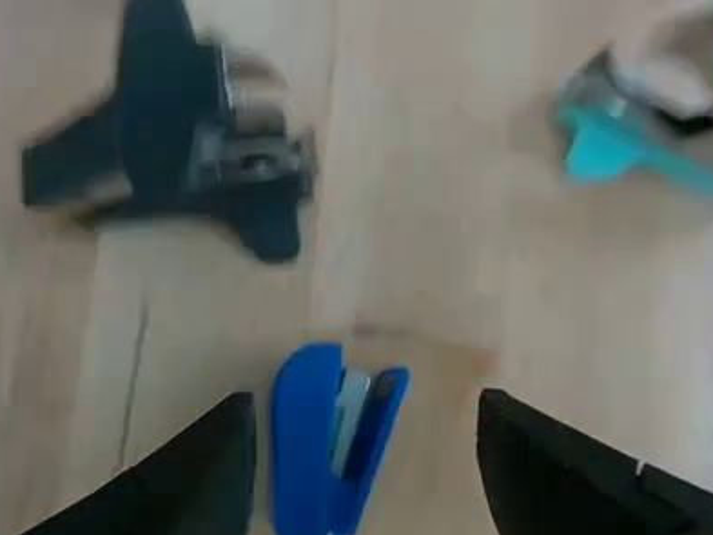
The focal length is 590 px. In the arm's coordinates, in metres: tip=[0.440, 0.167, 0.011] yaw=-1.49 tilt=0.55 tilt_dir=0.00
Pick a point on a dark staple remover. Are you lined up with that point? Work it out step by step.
Dark staple remover: at (184, 135)
Spot straight below the gripper: (377, 427)
Error right in the picture ≈ -0.034 m
Error up in the picture ≈ 0.044 m
Picture right, in the arm's axes = (cos(yaw), sin(yaw)) = (cos(-1.49), sin(-1.49)) = (0.081, -0.997)
Picture up, in the arm's axes = (-sin(yaw), cos(yaw)) = (0.997, 0.081)
Move = error right · picture right + error up · picture up = -0.034 · (0.081, -0.997) + 0.044 · (0.997, 0.081) = (0.041, 0.037) m
Goal = tip + move = (0.440, 0.167) + (0.041, 0.037) = (0.481, 0.204) m
Length of the move = √(0.041² + 0.037²) = 0.055 m
Lined up (within 0.02 m)? 0.055 ≥ 0.02, so no
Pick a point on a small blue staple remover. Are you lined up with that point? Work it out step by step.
Small blue staple remover: at (334, 450)
Spot straight below the gripper: (377, 427)
Error right in the picture ≈ -0.008 m
Error up in the picture ≈ -0.004 m
Picture right, in the arm's axes = (cos(yaw), sin(yaw)) = (cos(-1.49), sin(-1.49)) = (0.081, -0.997)
Picture up, in the arm's axes = (-sin(yaw), cos(yaw)) = (0.997, 0.081)
Move = error right · picture right + error up · picture up = -0.008 · (0.081, -0.997) + (-0.004) · (0.997, 0.081) = (-0.005, 0.008) m
Goal = tip + move = (0.440, 0.167) + (-0.005, 0.008) = (0.435, 0.175) m
Length of the move = √((-0.005)² + 0.008²) = 0.009 m
Lined up (within 0.02 m)? 0.009 < 0.02, so yes
